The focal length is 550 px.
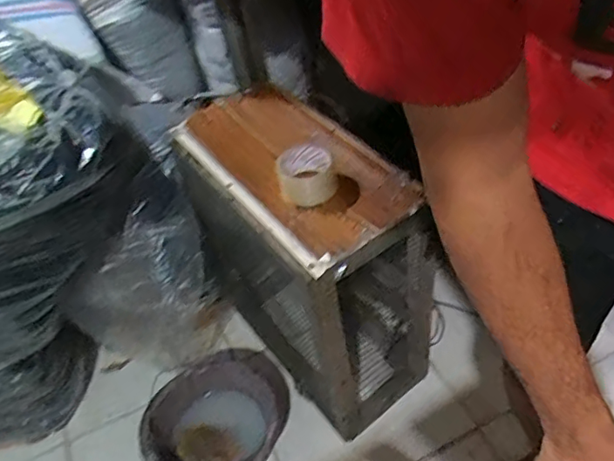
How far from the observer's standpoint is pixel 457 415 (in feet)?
3.818

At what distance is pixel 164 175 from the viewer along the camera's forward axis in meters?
1.054

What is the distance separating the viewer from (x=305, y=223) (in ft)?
2.662

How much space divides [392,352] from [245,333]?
386 mm

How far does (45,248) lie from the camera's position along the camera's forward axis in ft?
3.037

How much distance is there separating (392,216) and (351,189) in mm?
91

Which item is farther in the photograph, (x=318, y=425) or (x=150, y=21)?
(x=150, y=21)

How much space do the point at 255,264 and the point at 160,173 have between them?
44.7 centimetres

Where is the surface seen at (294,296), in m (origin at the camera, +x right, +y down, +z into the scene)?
(-0.031, 0.165, 1.368)

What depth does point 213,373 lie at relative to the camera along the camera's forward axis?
1167 millimetres

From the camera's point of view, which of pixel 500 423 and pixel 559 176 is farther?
pixel 500 423

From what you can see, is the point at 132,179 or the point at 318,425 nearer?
the point at 132,179

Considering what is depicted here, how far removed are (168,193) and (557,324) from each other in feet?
2.667

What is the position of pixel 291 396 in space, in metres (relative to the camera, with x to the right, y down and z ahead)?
(-0.034, 0.373, 1.227)

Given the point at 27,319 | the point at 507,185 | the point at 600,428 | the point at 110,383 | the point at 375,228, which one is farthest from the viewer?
the point at 110,383

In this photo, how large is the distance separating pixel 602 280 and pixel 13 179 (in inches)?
32.29

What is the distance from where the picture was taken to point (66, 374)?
1194mm

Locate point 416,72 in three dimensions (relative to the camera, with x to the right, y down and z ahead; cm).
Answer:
(6.4, -9.2, 31.7)

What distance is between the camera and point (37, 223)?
0.867 metres

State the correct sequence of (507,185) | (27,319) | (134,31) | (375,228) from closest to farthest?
(507,185)
(375,228)
(27,319)
(134,31)

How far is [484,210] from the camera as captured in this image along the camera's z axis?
364mm

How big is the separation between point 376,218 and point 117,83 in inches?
31.62

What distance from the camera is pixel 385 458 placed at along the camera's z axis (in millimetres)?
1126
